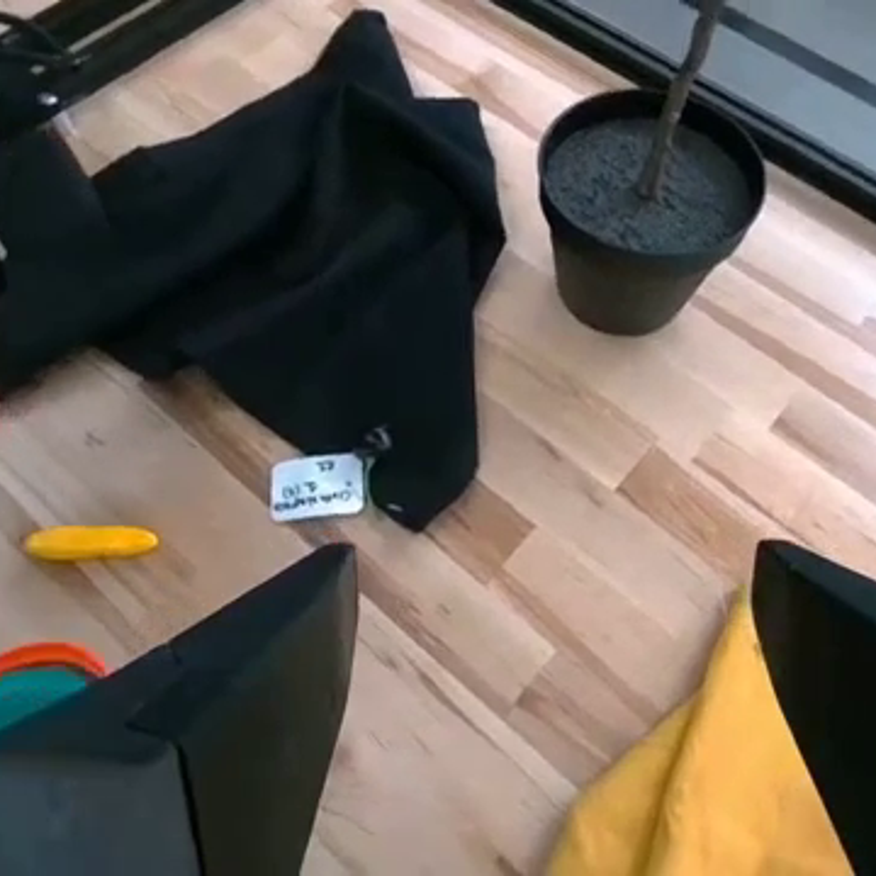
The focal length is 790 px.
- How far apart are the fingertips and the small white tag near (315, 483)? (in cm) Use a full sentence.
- The small white tag near (315, 483) lies roughly 33.9 centimeters from the fingertips.
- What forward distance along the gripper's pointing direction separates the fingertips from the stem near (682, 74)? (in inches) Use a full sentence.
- Counting only the direction the gripper points, the stem near (682, 74) is ahead of the jaw tips by 12.0 inches.
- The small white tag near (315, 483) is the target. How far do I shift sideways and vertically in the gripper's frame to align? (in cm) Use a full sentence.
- In the gripper frame, pointing the fingers straight at the small white tag near (315, 483) calls for a shift of 10.6 centimeters left and 11.8 centimeters down.
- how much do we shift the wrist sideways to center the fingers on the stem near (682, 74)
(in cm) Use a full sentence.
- Taken left-right from the claw, the stem near (682, 74) is located 7.9 centimeters right.
